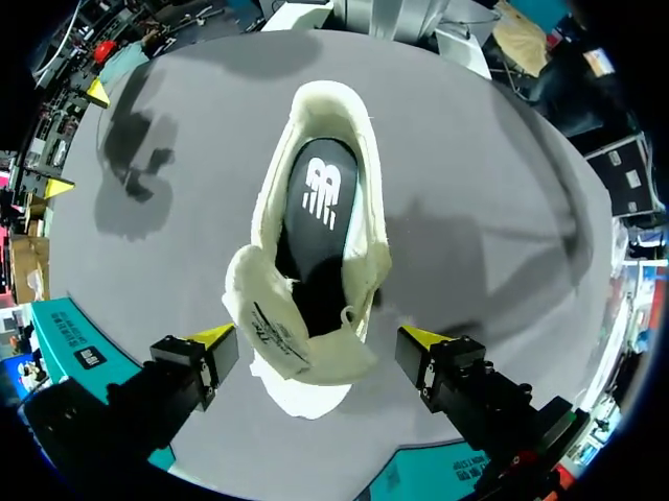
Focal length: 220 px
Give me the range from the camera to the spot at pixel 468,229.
about 217 mm

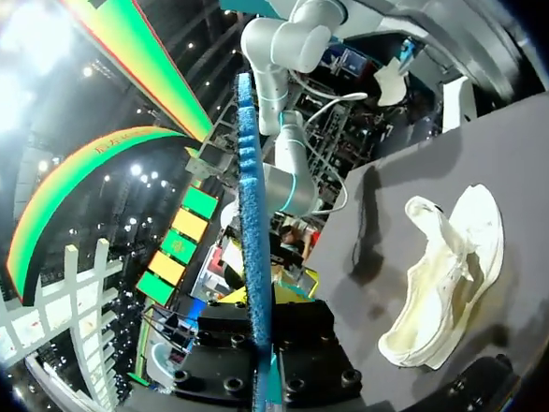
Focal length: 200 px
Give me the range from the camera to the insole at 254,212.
about 58 mm

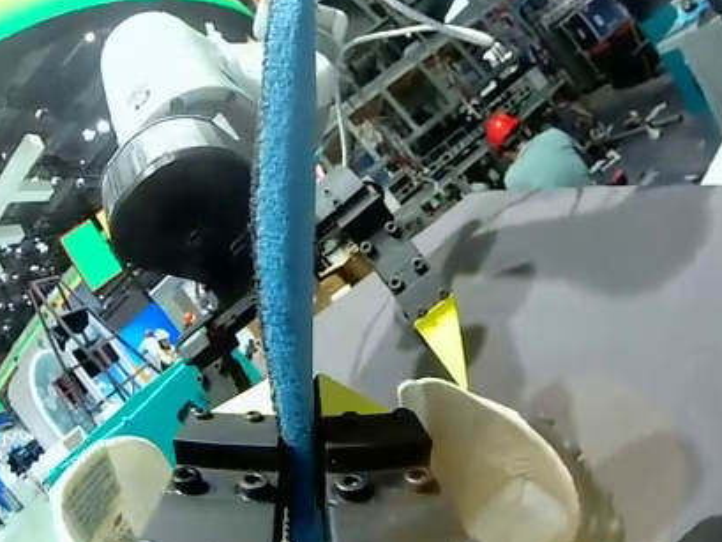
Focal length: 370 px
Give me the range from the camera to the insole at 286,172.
about 66 mm

